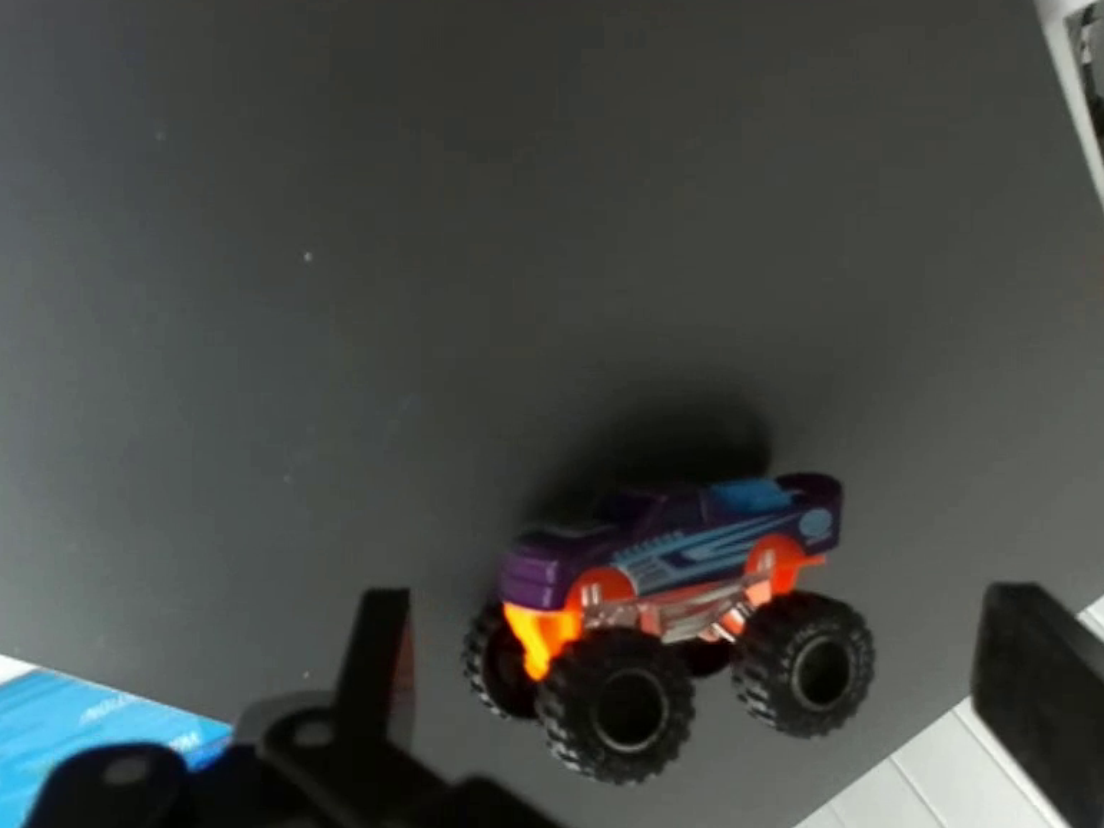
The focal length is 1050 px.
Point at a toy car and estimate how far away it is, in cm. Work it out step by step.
Position in the image: (652, 586)
Endpoints: (466, 668), (822, 596)
Span in pixels = √((822 - 466)² + (668 - 596)²) = 363 px
Actual span ≈ 7.1 cm
Depth = focal length · actual span / span in pixels = 1050 · 7.1 / 363 = 20.5 cm
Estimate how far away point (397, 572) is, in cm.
20.8
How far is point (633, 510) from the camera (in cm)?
20.0
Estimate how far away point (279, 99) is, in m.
0.139
